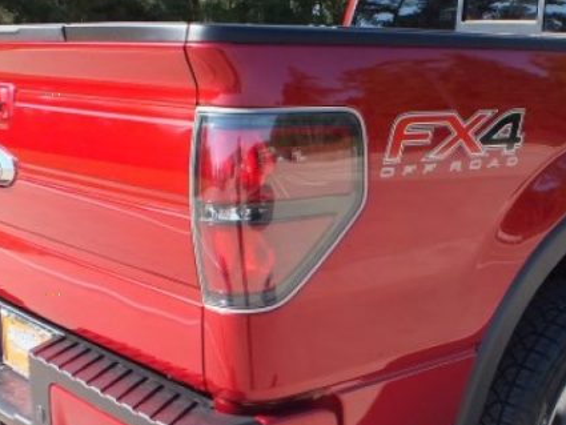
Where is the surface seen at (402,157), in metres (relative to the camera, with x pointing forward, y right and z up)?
(2.04, 0.26, 0.12)

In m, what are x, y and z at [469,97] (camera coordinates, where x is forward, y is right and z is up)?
(2.16, 0.43, 0.26)

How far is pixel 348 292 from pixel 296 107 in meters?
0.41

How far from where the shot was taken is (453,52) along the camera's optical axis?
2.15 meters

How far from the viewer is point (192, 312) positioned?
80.0 inches

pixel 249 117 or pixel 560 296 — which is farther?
pixel 560 296

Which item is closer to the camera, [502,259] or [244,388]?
[244,388]

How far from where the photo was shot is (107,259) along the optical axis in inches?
91.0

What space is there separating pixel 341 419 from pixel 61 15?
2515cm

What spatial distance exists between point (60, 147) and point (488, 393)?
1233 millimetres

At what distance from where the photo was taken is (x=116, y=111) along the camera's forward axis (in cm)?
217

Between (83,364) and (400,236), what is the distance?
0.86m

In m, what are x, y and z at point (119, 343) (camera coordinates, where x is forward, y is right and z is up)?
(2.33, -0.39, -0.32)

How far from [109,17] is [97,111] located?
24918 mm

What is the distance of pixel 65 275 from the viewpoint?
8.22ft

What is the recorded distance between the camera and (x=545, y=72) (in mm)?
2342

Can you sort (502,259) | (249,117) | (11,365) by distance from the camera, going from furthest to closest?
(11,365)
(502,259)
(249,117)

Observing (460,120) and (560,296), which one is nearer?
(460,120)

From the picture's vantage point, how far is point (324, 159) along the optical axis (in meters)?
1.93

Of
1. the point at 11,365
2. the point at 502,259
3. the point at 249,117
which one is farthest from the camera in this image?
the point at 11,365

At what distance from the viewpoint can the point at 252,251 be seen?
6.20 ft

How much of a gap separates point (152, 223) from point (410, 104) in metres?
0.62

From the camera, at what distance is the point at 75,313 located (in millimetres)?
2496
